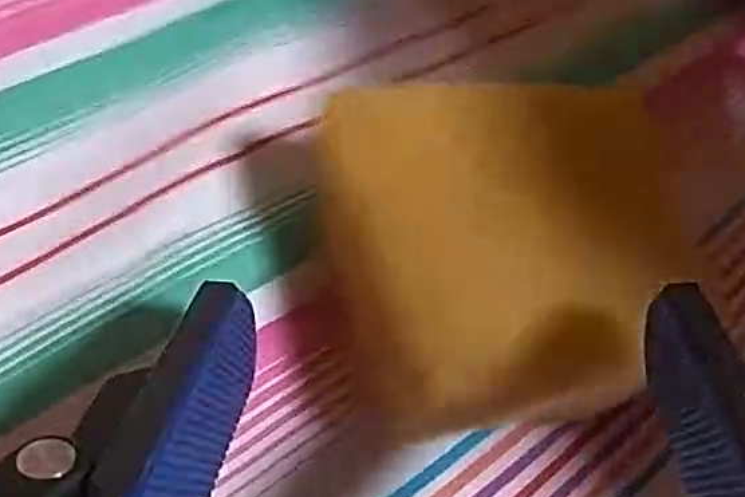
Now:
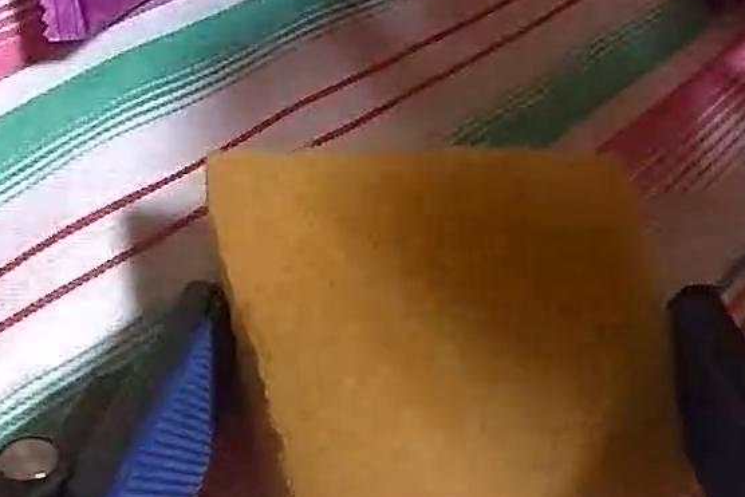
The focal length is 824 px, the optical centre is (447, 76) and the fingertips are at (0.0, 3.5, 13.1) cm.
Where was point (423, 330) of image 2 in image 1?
[488, 235]
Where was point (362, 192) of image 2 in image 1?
[444, 121]
